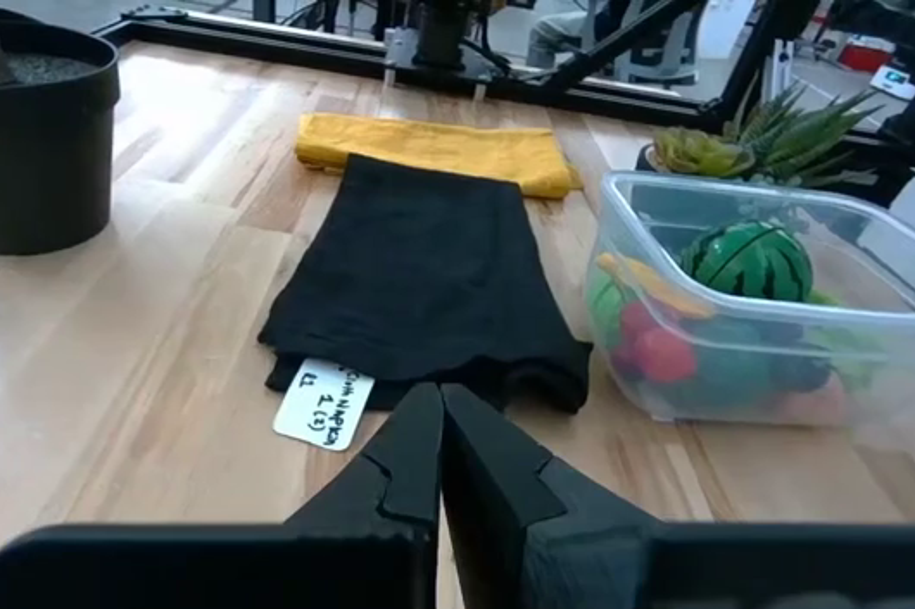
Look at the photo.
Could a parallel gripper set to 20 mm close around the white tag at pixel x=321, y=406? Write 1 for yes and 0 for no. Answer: 0
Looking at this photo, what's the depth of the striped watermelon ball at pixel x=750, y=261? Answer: The depth is 279 mm.
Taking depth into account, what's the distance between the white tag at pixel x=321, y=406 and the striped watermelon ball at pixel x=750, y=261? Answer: Just about 224 mm.
